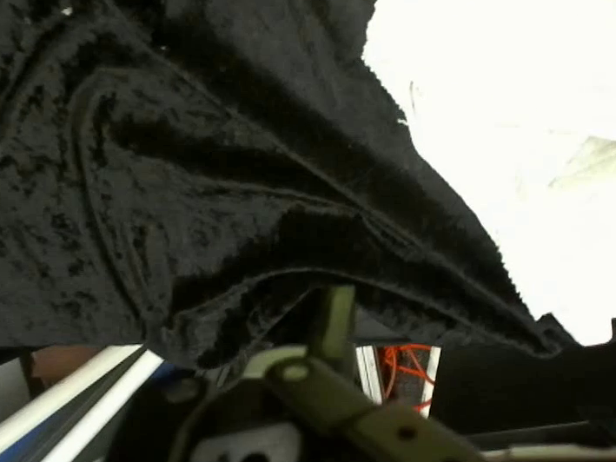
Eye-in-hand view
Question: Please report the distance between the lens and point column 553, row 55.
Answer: 0.294m.

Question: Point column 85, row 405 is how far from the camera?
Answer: 1.113m.

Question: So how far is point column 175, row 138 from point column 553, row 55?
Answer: 0.224m.

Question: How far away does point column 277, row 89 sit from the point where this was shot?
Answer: 0.367m.

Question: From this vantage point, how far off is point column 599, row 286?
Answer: 0.325m.

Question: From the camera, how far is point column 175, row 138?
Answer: 0.399m.

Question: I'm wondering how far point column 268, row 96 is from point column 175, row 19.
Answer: 0.066m.

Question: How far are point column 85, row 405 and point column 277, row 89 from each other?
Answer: 0.897m.

